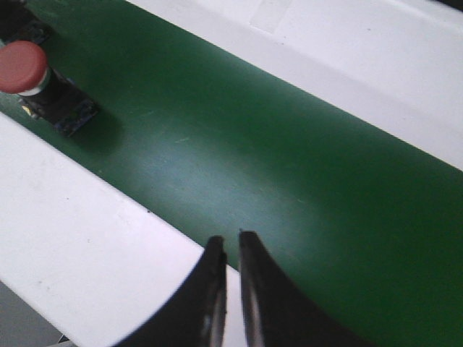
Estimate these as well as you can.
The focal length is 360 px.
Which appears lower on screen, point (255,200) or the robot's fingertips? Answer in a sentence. In the shot, the robot's fingertips appear lower than point (255,200).
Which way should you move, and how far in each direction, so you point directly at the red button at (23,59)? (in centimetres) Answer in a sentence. The gripper is lined up with the red button at (23,59) once it moves 13.8 centimetres to the left and 5.3 centimetres up.
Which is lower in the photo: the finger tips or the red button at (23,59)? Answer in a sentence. The finger tips are lower in the photo.
